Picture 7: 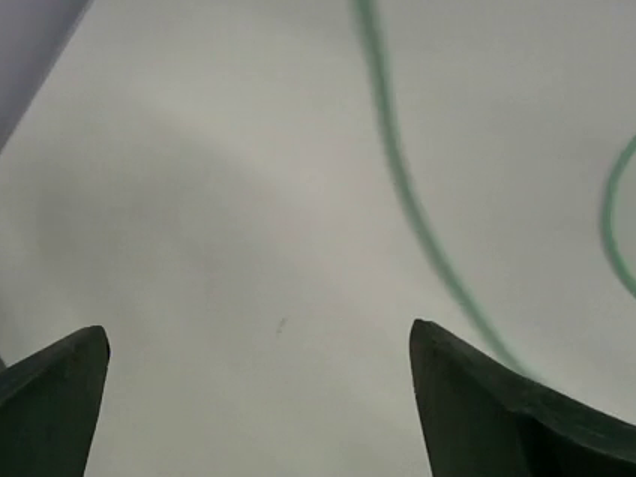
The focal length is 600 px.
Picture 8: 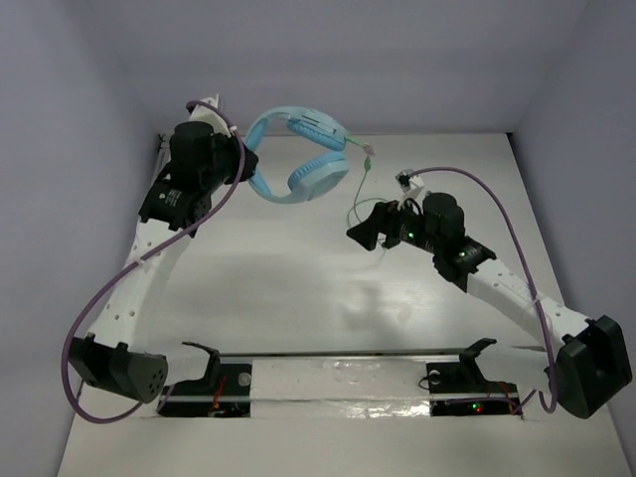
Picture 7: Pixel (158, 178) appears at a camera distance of 489 millimetres.
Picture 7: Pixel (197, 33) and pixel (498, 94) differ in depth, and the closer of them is pixel (498, 94).
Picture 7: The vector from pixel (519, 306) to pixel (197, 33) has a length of 364 millimetres.
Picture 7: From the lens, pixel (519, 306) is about 317 millimetres away.
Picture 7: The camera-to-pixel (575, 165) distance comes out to 325 millimetres.
